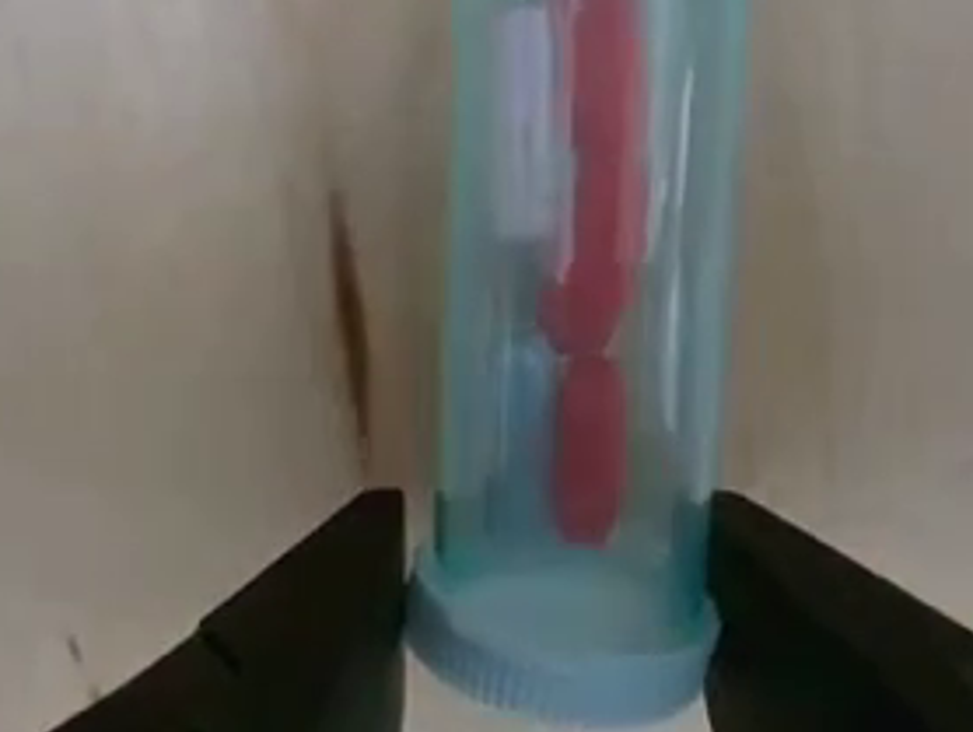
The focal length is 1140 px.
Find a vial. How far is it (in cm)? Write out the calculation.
Pixel: (558, 600)
Opposite edges: (445, 285), (725, 300)
Span in the image = √((725 - 445)² + (300 - 285)²) = 280 px
Real span ≈ 2.5 cm
Depth = focal length × real span / span in the image = 1140 × 2.5 / 280 = 10.2 cm
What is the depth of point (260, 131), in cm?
10.3
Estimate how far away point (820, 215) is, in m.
0.10
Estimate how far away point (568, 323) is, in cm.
9.6
